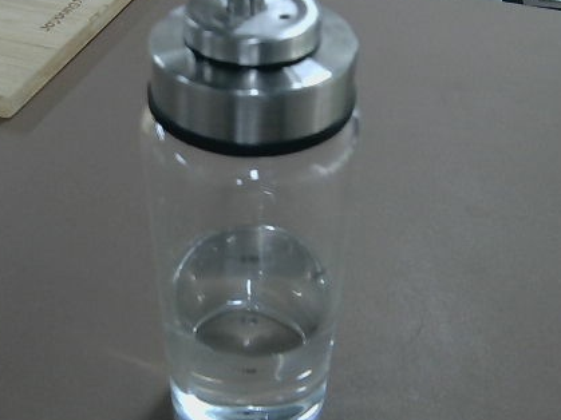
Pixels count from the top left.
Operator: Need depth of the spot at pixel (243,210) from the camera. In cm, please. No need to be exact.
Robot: ~15 centimetres
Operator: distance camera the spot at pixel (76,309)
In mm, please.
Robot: ~282 millimetres
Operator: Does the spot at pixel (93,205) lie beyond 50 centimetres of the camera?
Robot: no
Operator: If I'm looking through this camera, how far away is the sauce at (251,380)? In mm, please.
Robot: ~191 millimetres
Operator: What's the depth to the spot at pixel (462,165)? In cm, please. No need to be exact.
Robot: ~38 centimetres
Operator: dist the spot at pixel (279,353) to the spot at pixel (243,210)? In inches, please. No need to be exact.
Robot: ~2 inches
